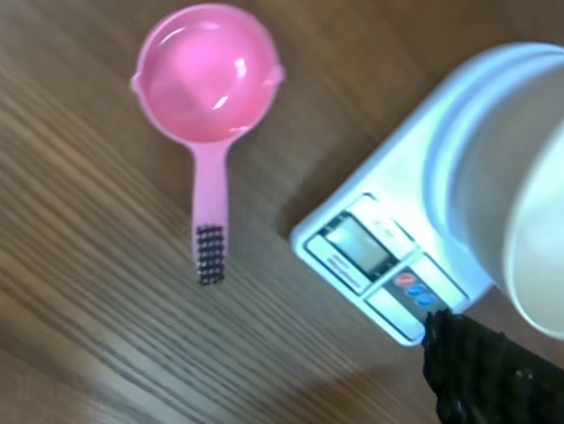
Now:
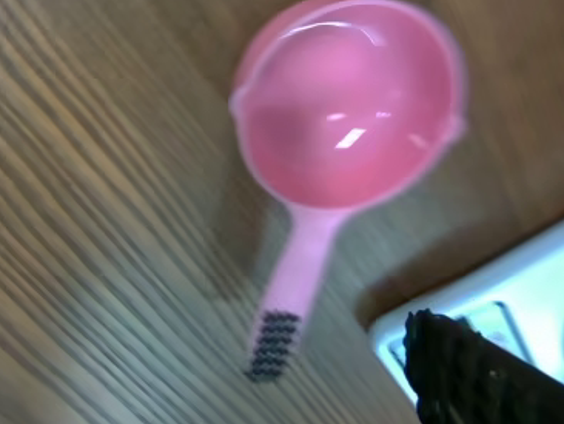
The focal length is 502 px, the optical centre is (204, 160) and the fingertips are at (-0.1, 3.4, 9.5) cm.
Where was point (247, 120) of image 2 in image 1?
[145, 94]
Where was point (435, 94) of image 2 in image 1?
[262, 55]
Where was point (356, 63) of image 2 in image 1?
[213, 47]
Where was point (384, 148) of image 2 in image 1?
[246, 96]
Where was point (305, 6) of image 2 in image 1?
[164, 19]
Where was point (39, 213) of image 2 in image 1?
[31, 195]
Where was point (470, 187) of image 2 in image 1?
[325, 119]
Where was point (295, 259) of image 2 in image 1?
[203, 183]
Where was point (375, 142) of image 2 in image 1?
[240, 94]
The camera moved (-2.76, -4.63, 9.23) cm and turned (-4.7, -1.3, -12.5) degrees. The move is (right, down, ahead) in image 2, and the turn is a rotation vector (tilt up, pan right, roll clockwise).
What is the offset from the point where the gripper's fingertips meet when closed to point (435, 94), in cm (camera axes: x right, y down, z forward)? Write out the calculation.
In image 1: (262, 55)
Lens distortion: small
Without the rotation = (262, 55) rotated by (4.7, 1.3, 12.5) degrees = (301, 28)
Shift in x = 301 - 435 = -134 px
Pixels from centre = 301 - 204 = 97 px
Depth = (focal length × move right - pixels from centre × move ahead) / shift = (502 × (-2.76) - 97 × 9.23) / (-134) = (-1385.52 - 895.31) / (-134) = -2280.83 / (-134) = 17.0 cm
Right of the camera = (x - centre x) × depth / focal length = (435 - 204) × 17.0 / 502 = 7.8 cm
Down from the camera = (y - centre y) × depth / focal length = (94 - 160) × 17.0 / 502 = -2.2 cm
From the fingertips = (right, down, depth) - fingertips = (7.8, -2.2, 17.0) - (-0.1, 3.4, 9.5) = (7.9, -5.6, 7.5) cm
Would the fingertips close on that exact spot? no
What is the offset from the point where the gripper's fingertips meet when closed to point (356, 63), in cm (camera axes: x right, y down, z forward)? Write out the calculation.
In image 1: (213, 47)
Lens distortion: small
Without the rotation = (213, 47) rotated by (4.7, 1.3, 12.5) degrees = (254, 9)
Shift in x = 254 - 356 = -102 px
Pixels from centre = 254 - 204 = 50 px
Depth = (focal length × move right - pixels from centre × move ahead) / shift = (502 × (-2.76) - 50 × 9.23) / (-102) = (-1385.52 - 461.5) / (-102) = -1847.02 / (-102) = 18.1 cm
Right of the camera = (x - centre x) × depth / focal length = (356 - 204) × 18.1 / 502 = 5.5 cm
Down from the camera = (y - centre y) × depth / focal length = (63 - 160) × 18.1 / 502 = -3.5 cm
From the fingertips = (right, down, depth) - fingertips = (5.5, -3.5, 18.1) - (-0.1, 3.4, 9.5) = (5.6, -6.9, 8.6) cm
Would the fingertips close on that exact spot? no
